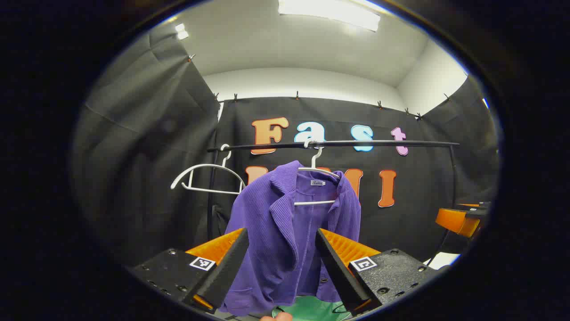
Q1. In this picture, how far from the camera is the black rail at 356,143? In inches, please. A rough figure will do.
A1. around 13 inches

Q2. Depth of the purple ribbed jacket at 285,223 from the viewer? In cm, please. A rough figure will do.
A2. around 23 centimetres

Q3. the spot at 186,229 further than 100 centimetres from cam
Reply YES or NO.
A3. NO

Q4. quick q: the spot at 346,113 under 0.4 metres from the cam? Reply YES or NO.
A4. NO

